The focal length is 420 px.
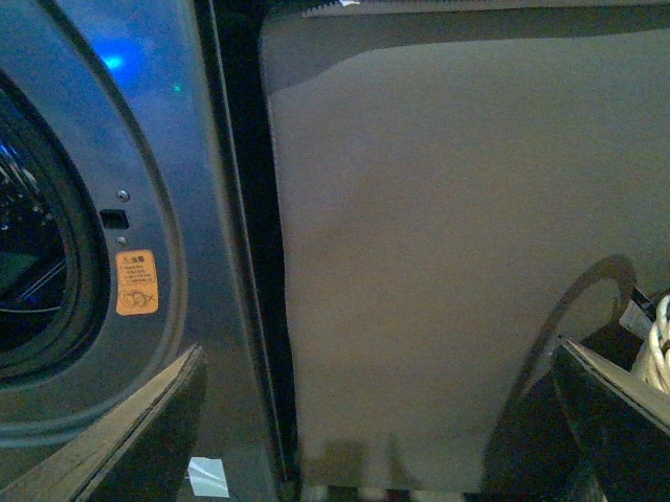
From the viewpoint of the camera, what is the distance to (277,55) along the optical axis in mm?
263

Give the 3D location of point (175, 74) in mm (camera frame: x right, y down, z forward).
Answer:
(-98, -111, 253)

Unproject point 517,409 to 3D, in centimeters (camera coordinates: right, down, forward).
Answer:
(17.7, 14.9, 40.3)

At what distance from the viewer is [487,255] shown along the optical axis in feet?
1.048

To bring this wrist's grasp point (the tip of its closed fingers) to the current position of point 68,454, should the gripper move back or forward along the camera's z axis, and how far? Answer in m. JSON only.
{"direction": "back", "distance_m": 0.036}

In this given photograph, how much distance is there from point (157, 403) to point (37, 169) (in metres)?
0.300

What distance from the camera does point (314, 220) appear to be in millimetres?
319

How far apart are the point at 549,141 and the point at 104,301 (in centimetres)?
37.1

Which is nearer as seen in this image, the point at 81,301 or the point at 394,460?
the point at 81,301

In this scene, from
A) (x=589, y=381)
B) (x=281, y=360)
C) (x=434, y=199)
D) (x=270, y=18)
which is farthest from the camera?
(x=281, y=360)

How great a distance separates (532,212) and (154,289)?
0.300 m

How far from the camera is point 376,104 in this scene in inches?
10.60

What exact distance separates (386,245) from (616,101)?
175 millimetres

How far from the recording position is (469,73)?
256 mm

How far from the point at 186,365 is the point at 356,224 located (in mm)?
236

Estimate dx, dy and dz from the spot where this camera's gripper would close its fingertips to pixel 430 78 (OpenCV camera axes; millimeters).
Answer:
(52, -133, 159)

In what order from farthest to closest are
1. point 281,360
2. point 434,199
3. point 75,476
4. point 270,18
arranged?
point 281,360 → point 434,199 → point 270,18 → point 75,476

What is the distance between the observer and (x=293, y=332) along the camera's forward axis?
1.273ft

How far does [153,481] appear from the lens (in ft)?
0.249

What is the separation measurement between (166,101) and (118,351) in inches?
9.50

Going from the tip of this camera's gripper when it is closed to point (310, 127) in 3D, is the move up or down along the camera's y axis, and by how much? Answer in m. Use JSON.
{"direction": "up", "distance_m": 0.110}

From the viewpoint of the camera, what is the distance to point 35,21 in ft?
0.787

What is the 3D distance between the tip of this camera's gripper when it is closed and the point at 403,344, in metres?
0.285

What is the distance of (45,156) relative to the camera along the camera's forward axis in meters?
0.290

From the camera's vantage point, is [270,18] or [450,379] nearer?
[270,18]

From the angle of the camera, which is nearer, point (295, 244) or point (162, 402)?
point (162, 402)

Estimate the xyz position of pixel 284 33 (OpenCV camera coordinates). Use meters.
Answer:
(-0.032, -0.138, 0.258)
